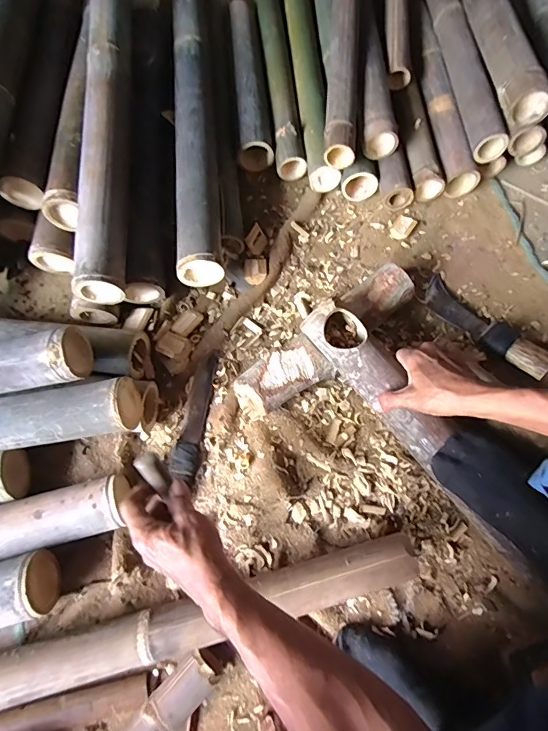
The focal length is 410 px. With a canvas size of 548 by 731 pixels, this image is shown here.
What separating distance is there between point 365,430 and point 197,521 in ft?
1.044

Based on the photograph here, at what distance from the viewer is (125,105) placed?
68.6cm

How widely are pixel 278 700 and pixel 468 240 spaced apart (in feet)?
2.447

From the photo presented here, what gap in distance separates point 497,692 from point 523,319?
54.3 centimetres

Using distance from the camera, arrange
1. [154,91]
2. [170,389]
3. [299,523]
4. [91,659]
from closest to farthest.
[91,659] → [299,523] → [170,389] → [154,91]

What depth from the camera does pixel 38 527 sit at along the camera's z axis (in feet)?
1.814

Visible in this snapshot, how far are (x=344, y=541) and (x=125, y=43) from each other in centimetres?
91.0

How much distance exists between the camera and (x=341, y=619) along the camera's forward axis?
1.838 ft

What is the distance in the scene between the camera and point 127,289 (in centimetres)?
64.2

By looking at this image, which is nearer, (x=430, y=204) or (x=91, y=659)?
(x=91, y=659)

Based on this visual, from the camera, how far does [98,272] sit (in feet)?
1.928

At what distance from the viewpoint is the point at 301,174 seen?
0.812 metres

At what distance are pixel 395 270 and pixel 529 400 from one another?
0.313 m

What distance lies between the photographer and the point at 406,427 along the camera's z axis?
1.836 feet

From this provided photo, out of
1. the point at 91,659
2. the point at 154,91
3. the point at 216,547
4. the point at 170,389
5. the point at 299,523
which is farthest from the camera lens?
the point at 154,91

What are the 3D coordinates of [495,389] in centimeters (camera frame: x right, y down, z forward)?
(24.8, 2.7, 45.3)

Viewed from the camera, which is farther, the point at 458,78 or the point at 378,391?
the point at 458,78

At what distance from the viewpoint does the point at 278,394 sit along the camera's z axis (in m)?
0.622

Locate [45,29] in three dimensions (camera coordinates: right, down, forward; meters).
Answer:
(-0.424, -0.626, 0.769)

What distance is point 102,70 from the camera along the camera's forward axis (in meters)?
0.689

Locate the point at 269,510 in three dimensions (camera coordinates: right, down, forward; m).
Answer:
(-0.005, 0.215, 0.613)

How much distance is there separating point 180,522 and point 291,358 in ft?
0.948

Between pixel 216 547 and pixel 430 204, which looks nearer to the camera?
pixel 216 547
